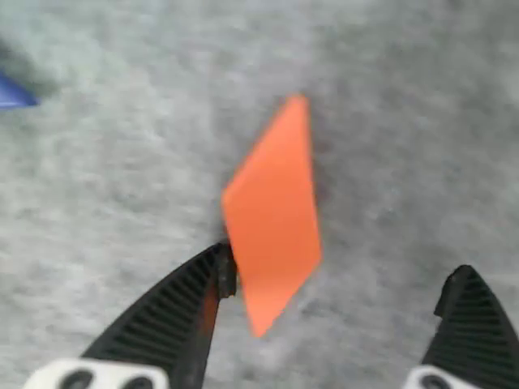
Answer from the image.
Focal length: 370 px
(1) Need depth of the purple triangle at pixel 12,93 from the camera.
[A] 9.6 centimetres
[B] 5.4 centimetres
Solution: [A] 9.6 centimetres
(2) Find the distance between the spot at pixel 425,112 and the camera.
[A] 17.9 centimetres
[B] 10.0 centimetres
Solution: [B] 10.0 centimetres
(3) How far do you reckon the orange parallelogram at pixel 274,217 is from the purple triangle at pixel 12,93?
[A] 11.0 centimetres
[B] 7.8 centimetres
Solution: [B] 7.8 centimetres
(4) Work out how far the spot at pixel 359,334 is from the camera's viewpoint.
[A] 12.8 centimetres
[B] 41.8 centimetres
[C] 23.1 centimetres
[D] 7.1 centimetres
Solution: [A] 12.8 centimetres
